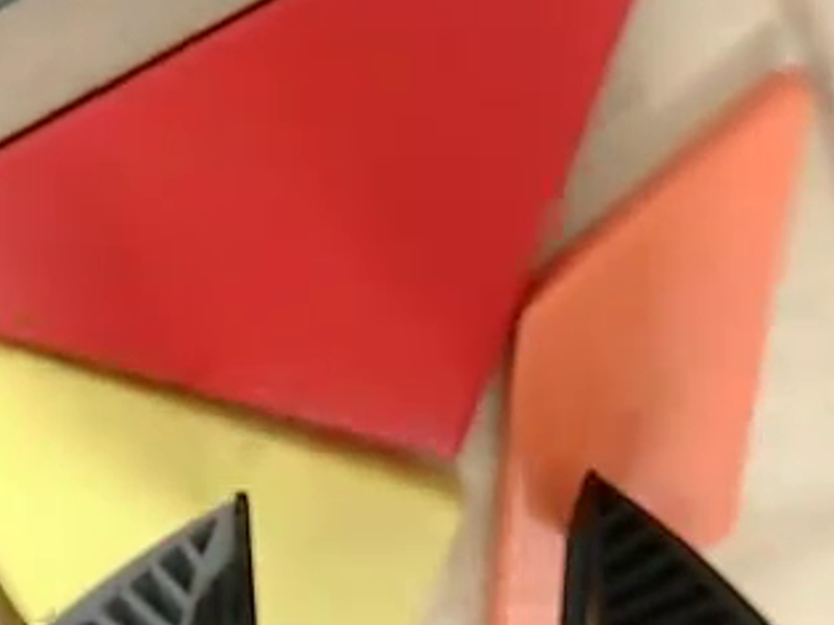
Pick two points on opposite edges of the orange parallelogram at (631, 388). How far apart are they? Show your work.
Real span ≈ 2.8 cm
Edges: (509, 366), (754, 410)
Span in the image = √((754 − 509)² + (410 − 366)²) = 249 px
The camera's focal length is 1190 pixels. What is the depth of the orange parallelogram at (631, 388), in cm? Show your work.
Distance = focal length × real span ÷ span in the image = 1190 × 2.8 ÷ 249 = 13.4 cm
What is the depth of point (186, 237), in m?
0.118
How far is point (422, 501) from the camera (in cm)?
12.8
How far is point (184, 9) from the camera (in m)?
0.111
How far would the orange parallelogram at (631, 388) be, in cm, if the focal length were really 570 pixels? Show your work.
Distance = focal length × real span ÷ span in the image = 570 × 2.8 ÷ 249 = 6.4 cm
